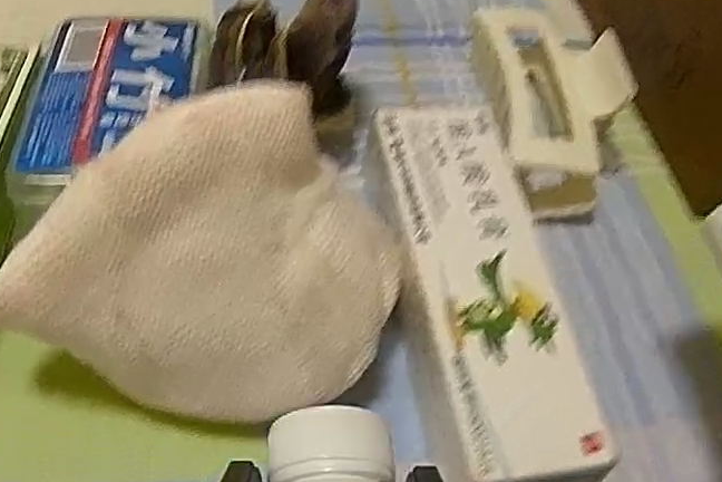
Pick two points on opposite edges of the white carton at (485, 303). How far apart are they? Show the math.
Real size ≈ 4.2 cm
Opposite edges: (408, 331), (552, 280)
Apparent size = √((552 - 408)² + (331 - 280)²) = 153 px
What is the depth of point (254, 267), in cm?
18.9
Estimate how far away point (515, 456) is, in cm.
19.2
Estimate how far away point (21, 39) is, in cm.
29.6
